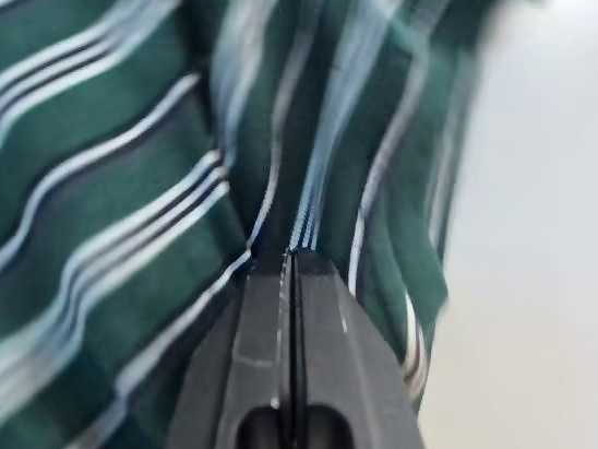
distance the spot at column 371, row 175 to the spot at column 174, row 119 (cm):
5.5
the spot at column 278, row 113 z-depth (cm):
9.5
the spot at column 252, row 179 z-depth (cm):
9.1
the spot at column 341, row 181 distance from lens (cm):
9.5
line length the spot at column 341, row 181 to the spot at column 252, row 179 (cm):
2.5
